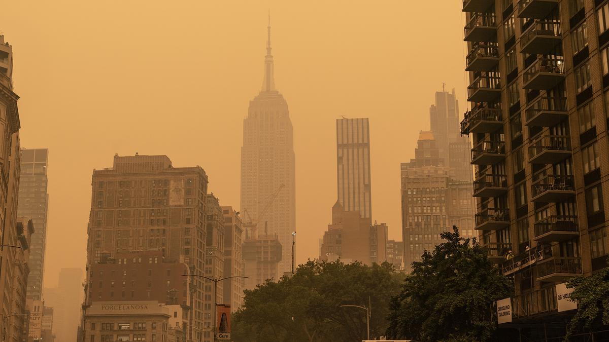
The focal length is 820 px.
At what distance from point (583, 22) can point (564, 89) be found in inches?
217

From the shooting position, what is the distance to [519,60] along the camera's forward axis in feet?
232

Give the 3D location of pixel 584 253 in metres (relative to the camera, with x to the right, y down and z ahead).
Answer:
(20.14, 5.95, 59.25)

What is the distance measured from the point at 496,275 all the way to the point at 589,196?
8.96 meters

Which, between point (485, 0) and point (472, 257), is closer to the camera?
point (472, 257)

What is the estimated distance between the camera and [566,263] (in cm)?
6025

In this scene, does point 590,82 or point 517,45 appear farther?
point 517,45

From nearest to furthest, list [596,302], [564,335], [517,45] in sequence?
[596,302]
[564,335]
[517,45]

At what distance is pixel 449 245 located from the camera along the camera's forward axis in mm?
65062

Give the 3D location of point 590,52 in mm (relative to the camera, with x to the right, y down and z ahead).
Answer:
(20354, -8437, 58500)

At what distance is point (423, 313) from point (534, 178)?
14.5 meters

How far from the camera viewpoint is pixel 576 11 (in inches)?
2432

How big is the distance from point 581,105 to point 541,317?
688 inches

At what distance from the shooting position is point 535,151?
216 ft

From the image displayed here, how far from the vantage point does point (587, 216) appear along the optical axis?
5928 cm

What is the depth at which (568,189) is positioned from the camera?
6119 centimetres

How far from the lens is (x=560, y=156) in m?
62.2

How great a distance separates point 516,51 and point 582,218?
1834 cm

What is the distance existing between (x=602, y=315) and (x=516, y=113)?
31532mm

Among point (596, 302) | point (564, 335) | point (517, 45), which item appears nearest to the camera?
point (596, 302)

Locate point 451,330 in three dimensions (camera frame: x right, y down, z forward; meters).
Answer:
(11.03, 11.96, 61.62)

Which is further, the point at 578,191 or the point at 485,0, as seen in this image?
the point at 485,0

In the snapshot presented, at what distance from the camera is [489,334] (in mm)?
56750
